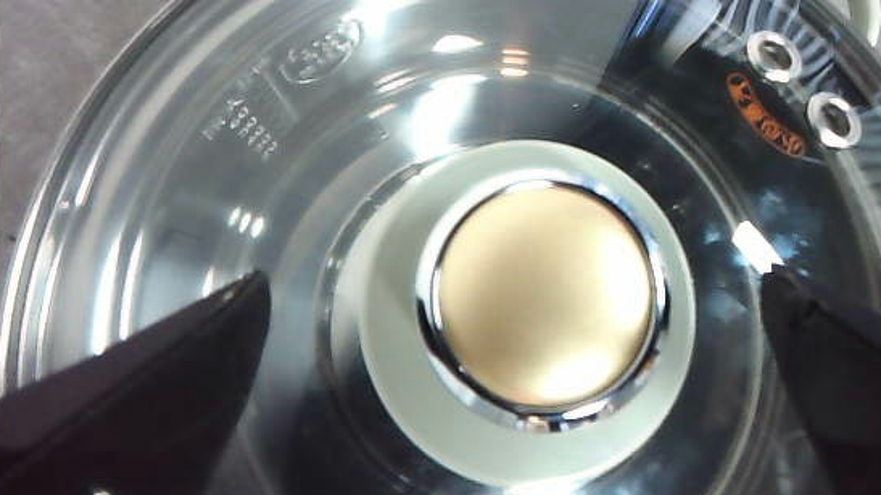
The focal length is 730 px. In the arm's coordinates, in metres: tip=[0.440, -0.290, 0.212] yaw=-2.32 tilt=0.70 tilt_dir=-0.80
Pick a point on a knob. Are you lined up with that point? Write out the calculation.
Knob: pixel (538, 305)
Where the gripper would land if lowered vertically: (517, 290)
Error right in the image ≈ 0.003 m
Error up in the image ≈ -0.004 m
Image right, in the arm's axes = (cos(yaw), sin(yaw)) = (cos(-2.32), sin(-2.32)) = (-0.681, -0.732)
Image up, in the arm's axes = (-sin(yaw), cos(yaw)) = (0.732, -0.681)
Move = error right · image right + error up · image up = 0.003 · (-0.681, -0.732) + (-0.004) · (0.732, -0.681) = (-0.005, 0.001) m
Goal = tip + move = (0.440, -0.290) + (-0.005, 0.001) = (0.435, -0.289) m
Length of the move = √((-0.005)² + 0.001²) = 0.005 m
Lined up (within 0.02 m)? 0.005 < 0.02, so yes
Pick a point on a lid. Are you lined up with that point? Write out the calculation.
Lid: pixel (314, 126)
Where the gripper would land if lowered vertically: (517, 290)
Error right in the image ≈ -0.060 m
Error up in the image ≈ 0.062 m
Image right, in the arm's axes = (cos(yaw), sin(yaw)) = (cos(-2.32), sin(-2.32)) = (-0.681, -0.732)
Image up, in the arm's axes = (-sin(yaw), cos(yaw)) = (0.732, -0.681)
Move = error right · image right + error up · image up = -0.060 · (-0.681, -0.732) + 0.062 · (0.732, -0.681) = (0.086, 0.002) m
Goal = tip + move = (0.440, -0.290) + (0.086, 0.002) = (0.526, -0.288) m
Length of the move = √(0.086² + 0.002²) = 0.086 m
Lined up (within 0.02 m)? 0.086 ≥ 0.02, so no
